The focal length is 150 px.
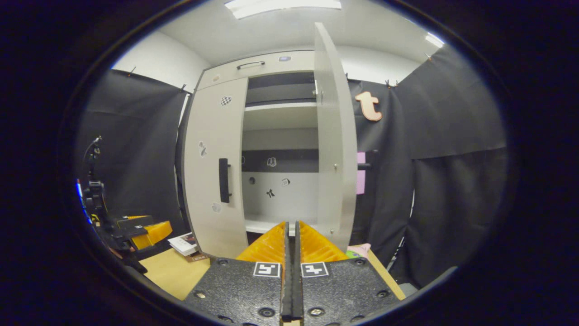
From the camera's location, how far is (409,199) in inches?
30.38

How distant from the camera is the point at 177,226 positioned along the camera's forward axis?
0.903 meters

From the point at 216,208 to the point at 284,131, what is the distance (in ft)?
1.551

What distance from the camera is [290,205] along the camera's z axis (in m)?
0.663

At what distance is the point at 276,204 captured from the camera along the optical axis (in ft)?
2.218

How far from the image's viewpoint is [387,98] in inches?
33.52

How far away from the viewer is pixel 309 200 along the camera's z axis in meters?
0.647

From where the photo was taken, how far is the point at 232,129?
0.416 meters

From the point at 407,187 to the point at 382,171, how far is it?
269mm

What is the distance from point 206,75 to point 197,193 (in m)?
0.576

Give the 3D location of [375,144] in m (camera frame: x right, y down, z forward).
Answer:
(0.578, -0.173, 0.858)

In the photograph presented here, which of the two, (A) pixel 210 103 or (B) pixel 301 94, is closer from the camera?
(A) pixel 210 103

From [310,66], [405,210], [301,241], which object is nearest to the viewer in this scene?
[301,241]

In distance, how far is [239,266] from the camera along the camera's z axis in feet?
0.200

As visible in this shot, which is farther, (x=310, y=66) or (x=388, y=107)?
(x=388, y=107)

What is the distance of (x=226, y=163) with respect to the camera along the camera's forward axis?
0.378 meters

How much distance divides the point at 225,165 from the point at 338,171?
325mm

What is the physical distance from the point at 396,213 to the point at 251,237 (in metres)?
0.970

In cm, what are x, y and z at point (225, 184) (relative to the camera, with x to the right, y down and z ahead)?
(-18.6, 5.8, 38.0)

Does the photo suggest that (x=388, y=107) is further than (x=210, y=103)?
Yes

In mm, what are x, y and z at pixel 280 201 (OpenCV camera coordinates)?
(-46, 190, 672)

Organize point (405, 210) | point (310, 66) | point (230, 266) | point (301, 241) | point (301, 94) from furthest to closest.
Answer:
point (405, 210) → point (301, 94) → point (310, 66) → point (301, 241) → point (230, 266)

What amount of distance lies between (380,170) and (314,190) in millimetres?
537
